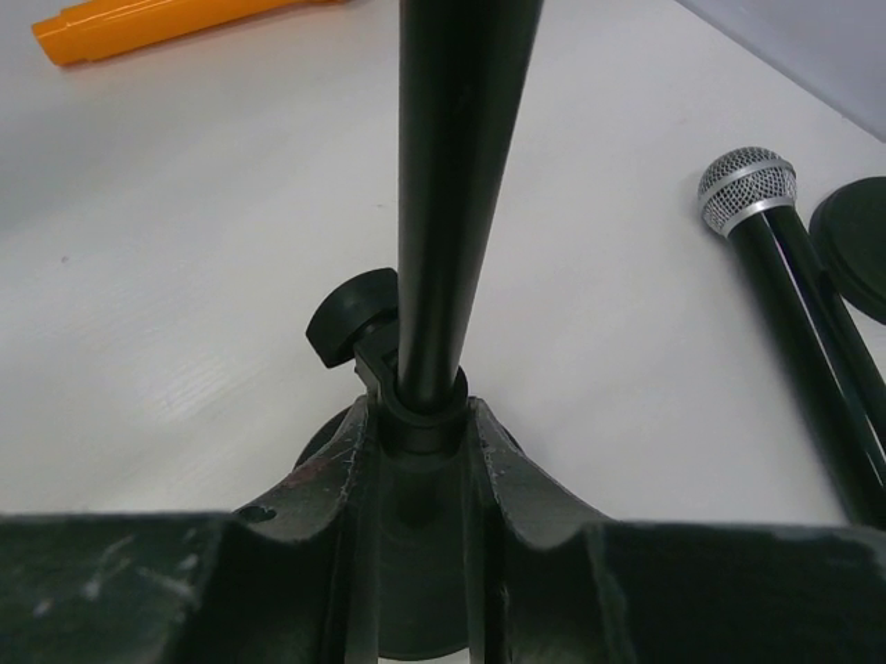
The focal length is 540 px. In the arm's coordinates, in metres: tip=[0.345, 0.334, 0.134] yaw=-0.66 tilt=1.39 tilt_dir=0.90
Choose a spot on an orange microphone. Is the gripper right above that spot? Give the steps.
Orange microphone: at (97, 28)
Spot straight below the gripper: (415, 503)
Offset right in the picture ≈ -0.214 m
Offset up in the picture ≈ 0.291 m
Picture right, in the arm's axes = (cos(yaw), sin(yaw)) = (cos(-0.66), sin(-0.66)) = (0.790, -0.613)
Picture up, in the arm's axes = (-sin(yaw), cos(yaw)) = (0.613, 0.790)
Move = offset right × picture right + offset up × picture up = -0.214 × (0.790, -0.613) + 0.291 × (0.613, 0.790) = (0.009, 0.361) m
Target = tip + move = (0.345, 0.334) + (0.009, 0.361) = (0.354, 0.695) m
Length of the move = √(0.009² + 0.361²) = 0.361 m
Lined up (within 0.02 m)? 0.361 ≥ 0.02, so no
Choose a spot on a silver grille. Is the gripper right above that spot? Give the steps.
Silver grille: at (749, 180)
Spot straight below the gripper: (415, 503)
Offset right in the picture ≈ 0.175 m
Offset up in the picture ≈ 0.160 m
Picture right, in the arm's axes = (cos(yaw), sin(yaw)) = (cos(-0.66), sin(-0.66)) = (0.790, -0.613)
Picture up, in the arm's axes = (-sin(yaw), cos(yaw)) = (0.613, 0.790)
Move = offset right × picture right + offset up × picture up = 0.175 × (0.790, -0.613) + 0.160 × (0.613, 0.790) = (0.236, 0.019) m
Target = tip + move = (0.345, 0.334) + (0.236, 0.019) = (0.581, 0.353) m
Length of the move = √(0.236² + 0.019²) = 0.237 m
Lined up (within 0.02 m)? 0.237 ≥ 0.02, so no
